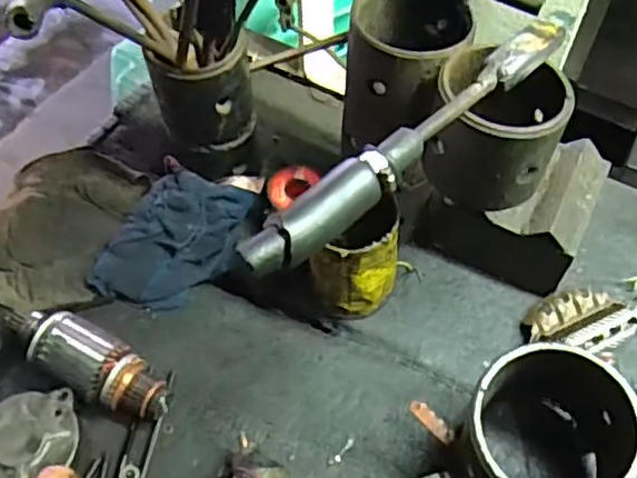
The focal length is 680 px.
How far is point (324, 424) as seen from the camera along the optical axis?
1.826ft

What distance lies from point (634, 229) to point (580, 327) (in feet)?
0.47

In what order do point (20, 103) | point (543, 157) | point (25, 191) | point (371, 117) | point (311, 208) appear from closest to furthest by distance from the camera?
point (311, 208), point (543, 157), point (371, 117), point (25, 191), point (20, 103)

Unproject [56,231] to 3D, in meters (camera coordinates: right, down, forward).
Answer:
(-0.240, -0.007, 0.643)

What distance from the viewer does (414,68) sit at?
46.9 centimetres

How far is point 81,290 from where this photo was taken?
0.62m

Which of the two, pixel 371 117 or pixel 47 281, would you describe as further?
pixel 47 281

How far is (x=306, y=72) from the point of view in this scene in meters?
0.74

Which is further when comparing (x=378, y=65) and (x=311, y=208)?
(x=378, y=65)

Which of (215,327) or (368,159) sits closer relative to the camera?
(368,159)

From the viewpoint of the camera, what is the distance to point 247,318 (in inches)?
23.97

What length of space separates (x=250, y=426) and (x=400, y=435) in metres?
0.12

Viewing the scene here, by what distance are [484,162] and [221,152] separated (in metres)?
0.26

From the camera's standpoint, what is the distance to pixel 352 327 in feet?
1.97

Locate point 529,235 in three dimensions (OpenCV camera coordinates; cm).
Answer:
(17.5, -0.3, 56.0)

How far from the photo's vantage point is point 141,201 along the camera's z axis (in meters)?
0.64

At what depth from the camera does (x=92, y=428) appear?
0.55 m

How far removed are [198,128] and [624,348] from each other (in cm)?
41.3

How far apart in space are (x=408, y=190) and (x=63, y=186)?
1.078 feet

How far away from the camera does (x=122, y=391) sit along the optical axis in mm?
534

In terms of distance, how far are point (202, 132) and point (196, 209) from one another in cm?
7.2

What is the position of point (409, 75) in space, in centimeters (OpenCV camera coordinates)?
(6.3, -11.4, 47.3)

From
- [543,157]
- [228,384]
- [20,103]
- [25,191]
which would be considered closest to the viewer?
[543,157]
